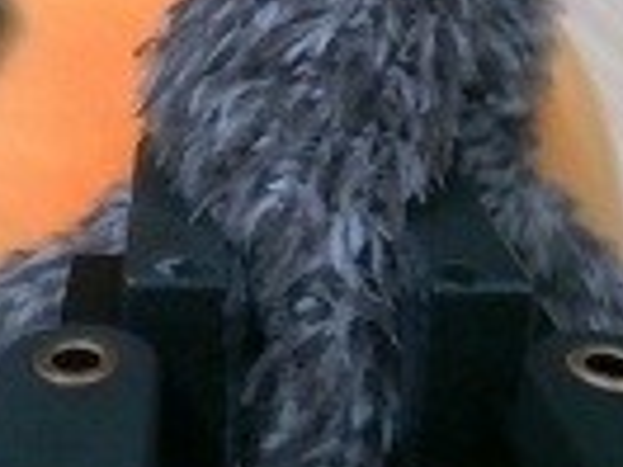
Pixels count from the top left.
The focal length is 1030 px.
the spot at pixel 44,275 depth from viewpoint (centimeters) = 9.3
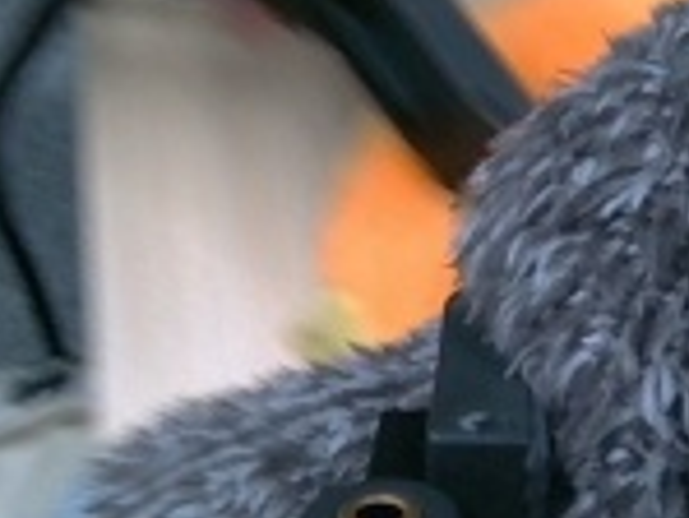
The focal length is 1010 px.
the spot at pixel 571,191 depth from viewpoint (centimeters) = 8.5
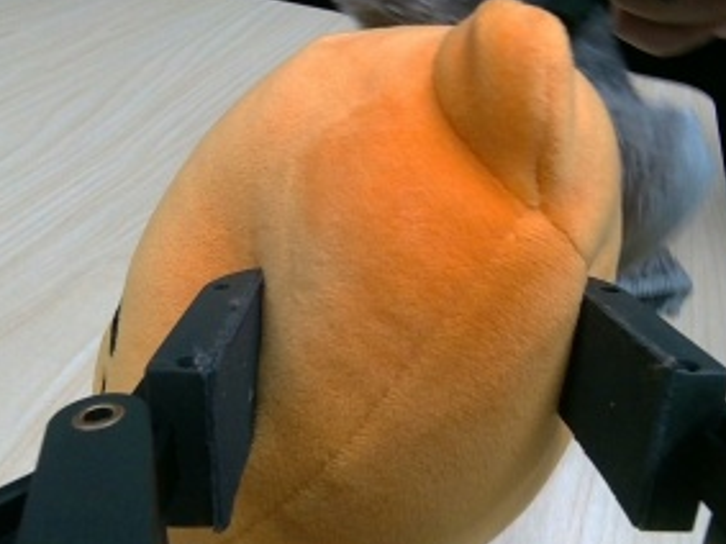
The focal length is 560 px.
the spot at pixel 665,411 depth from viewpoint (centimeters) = 6.5
